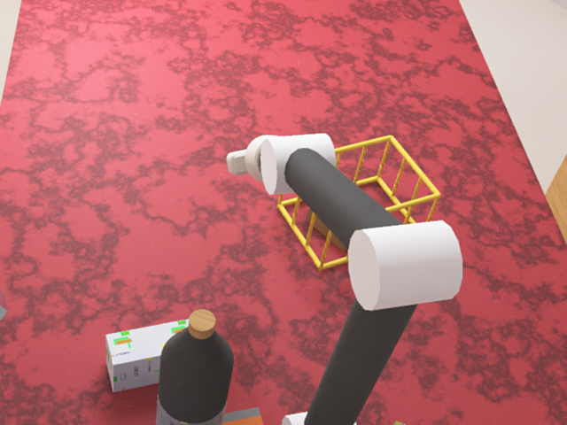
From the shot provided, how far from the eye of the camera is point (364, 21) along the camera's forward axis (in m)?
1.977

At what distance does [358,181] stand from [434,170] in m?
0.175

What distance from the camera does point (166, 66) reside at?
1.747 metres

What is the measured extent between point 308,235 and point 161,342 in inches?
13.89

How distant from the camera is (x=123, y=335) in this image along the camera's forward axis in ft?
3.896

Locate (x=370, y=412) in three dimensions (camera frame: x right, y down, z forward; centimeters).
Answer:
(13.1, 30.1, 124.5)

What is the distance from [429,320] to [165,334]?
453 millimetres

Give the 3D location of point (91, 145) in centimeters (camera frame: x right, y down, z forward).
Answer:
(-36.0, -12.6, 155.0)

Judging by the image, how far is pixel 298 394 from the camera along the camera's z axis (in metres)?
1.247

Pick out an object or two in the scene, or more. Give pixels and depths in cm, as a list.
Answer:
- bottle [194, 374]: 95.5 cm

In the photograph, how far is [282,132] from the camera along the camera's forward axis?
1656mm

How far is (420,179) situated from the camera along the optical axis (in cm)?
146.4

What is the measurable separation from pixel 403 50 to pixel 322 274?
0.724 meters

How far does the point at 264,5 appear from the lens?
196.1 cm

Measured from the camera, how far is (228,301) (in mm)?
1348

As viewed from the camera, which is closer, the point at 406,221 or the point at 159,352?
the point at 159,352

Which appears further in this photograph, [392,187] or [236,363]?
[392,187]

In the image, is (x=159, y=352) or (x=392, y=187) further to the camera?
(x=392, y=187)
